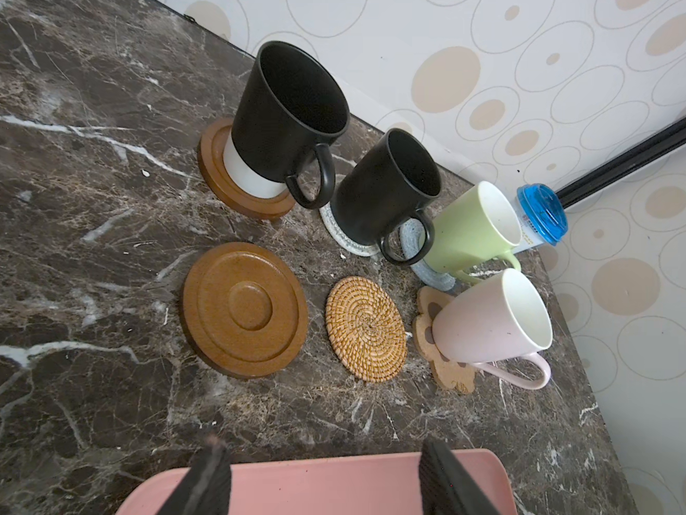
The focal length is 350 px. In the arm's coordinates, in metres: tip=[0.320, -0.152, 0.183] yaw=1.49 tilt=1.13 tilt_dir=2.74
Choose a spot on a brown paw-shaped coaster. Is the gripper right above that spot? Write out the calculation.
Brown paw-shaped coaster: pixel (455, 375)
Where the gripper would land: (161, 491)
Gap right in the picture ≈ 0.300 m
Gap up in the picture ≈ 0.112 m
Picture right, in the arm's axes = (cos(yaw), sin(yaw)) = (cos(1.49), sin(1.49)) = (0.081, 0.997)
Picture up, in the arm's axes = (-sin(yaw), cos(yaw)) = (-0.997, 0.081)
Move = gap right × picture right + gap up × picture up = 0.300 × (0.081, 0.997) + 0.112 × (-0.997, 0.081) = (-0.087, 0.308) m
Goal = tip + move = (0.320, -0.152) + (-0.087, 0.308) = (0.233, 0.156) m
Distance to move = √((-0.087)² + 0.308²) = 0.320 m
Lined up (within 0.02 m)? 0.320 ≥ 0.02, so no
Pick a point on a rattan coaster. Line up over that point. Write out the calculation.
Rattan coaster: pixel (365, 327)
Where the gripper would land: (161, 491)
Gap right in the picture ≈ 0.167 m
Gap up in the picture ≈ 0.137 m
Picture right, in the arm's axes = (cos(yaw), sin(yaw)) = (cos(1.49), sin(1.49)) = (0.081, 0.997)
Picture up, in the arm's axes = (-sin(yaw), cos(yaw)) = (-0.997, 0.081)
Move = gap right × picture right + gap up × picture up = 0.167 × (0.081, 0.997) + 0.137 × (-0.997, 0.081) = (-0.123, 0.178) m
Goal = tip + move = (0.320, -0.152) + (-0.123, 0.178) = (0.197, 0.026) m
Distance to move = √((-0.123)² + 0.178²) = 0.216 m
Lined up to begin with (within 0.02 m)? 0.216 ≥ 0.02, so no
